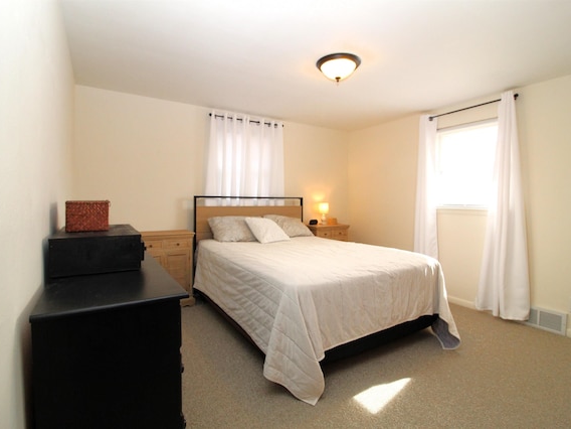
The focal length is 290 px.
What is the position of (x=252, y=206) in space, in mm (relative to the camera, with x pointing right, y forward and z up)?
(-448, 3931, 102)

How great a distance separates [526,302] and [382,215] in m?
1.98

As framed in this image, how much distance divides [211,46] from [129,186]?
6.16ft

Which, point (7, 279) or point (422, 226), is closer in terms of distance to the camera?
point (7, 279)

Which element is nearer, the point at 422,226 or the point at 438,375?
the point at 438,375

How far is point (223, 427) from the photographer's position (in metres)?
1.51

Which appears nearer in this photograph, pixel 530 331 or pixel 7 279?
pixel 7 279

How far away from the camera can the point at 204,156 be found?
3713 mm

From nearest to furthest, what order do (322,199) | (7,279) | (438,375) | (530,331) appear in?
(7,279) < (438,375) < (530,331) < (322,199)

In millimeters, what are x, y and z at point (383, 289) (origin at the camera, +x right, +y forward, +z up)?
(701, 2080, -537)

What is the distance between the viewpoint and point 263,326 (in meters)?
1.96

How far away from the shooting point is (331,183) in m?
4.84

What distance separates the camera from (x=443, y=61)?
244 centimetres

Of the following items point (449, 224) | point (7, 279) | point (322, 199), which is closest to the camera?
point (7, 279)

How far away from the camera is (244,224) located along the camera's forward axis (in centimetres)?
352

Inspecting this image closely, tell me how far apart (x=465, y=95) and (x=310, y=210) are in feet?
8.14

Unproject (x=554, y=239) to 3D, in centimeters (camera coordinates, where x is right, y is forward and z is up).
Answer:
(256, 279, -24)

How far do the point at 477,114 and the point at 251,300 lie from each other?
10.6ft

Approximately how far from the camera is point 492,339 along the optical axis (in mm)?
2532

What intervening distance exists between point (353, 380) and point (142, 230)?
2.71 metres

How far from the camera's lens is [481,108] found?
3.28 m

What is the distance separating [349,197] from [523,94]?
2621 millimetres

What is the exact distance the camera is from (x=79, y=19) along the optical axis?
1890 millimetres
